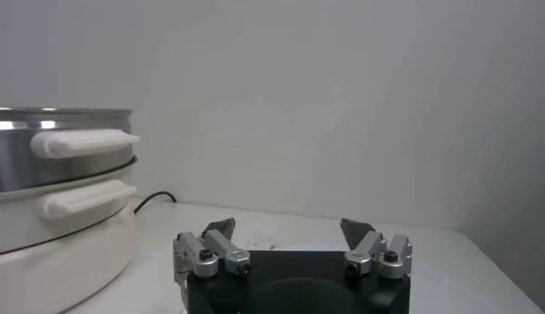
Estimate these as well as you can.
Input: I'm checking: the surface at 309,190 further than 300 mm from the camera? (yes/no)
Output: Yes.
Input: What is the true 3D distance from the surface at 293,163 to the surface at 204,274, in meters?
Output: 0.460 m.
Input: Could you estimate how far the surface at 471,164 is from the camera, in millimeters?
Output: 512 mm.
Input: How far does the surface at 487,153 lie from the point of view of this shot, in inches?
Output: 19.8 in.
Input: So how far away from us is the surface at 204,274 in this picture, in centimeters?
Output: 14.1 cm.
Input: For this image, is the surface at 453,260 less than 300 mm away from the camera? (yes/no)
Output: No.
